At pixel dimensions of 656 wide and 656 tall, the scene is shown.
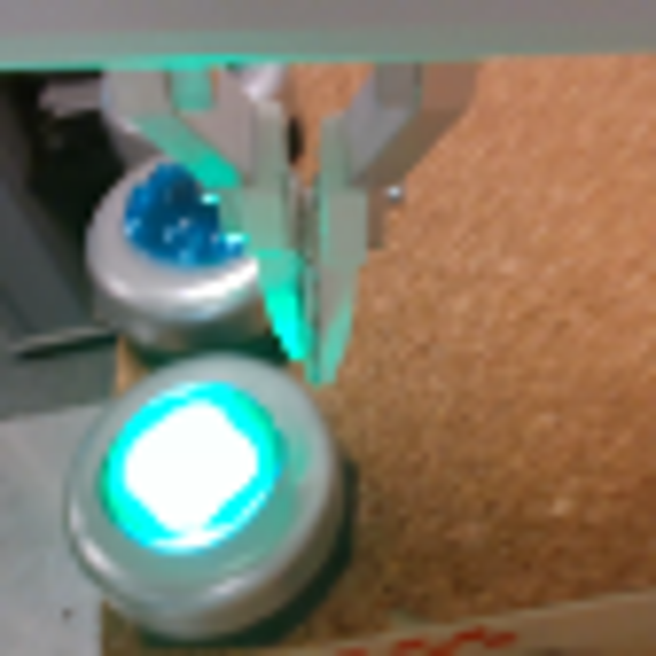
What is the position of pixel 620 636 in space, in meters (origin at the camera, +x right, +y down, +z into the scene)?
(0.079, 0.085, 0.230)

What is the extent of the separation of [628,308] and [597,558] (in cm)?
7.7

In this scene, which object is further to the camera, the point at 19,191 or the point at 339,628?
the point at 19,191

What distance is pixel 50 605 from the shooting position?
26.81 inches

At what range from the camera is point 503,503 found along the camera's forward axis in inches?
8.59

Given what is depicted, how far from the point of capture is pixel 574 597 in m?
0.205

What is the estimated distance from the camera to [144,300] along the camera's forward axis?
0.229m

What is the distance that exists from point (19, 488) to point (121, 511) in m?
0.613

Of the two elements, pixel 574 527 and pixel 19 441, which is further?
pixel 19 441

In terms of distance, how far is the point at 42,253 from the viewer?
1.730 metres

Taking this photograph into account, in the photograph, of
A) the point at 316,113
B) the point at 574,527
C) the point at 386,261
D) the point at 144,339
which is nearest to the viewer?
the point at 574,527

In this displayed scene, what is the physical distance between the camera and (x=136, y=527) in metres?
0.193

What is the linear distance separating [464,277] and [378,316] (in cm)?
3.0

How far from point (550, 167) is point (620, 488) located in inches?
4.56

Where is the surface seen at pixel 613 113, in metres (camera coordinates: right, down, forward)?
(0.097, -0.076, 0.290)

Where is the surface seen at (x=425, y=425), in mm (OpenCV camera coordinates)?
(26, 28, 234)

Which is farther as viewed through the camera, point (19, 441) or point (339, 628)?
point (19, 441)

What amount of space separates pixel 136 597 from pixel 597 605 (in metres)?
0.112

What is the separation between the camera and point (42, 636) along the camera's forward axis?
26.22 inches

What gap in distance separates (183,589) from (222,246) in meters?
0.092

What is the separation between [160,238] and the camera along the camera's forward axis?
9.15 inches

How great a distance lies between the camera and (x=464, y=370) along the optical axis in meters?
0.242

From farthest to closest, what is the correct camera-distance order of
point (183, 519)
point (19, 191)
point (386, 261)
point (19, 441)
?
1. point (19, 191)
2. point (19, 441)
3. point (386, 261)
4. point (183, 519)
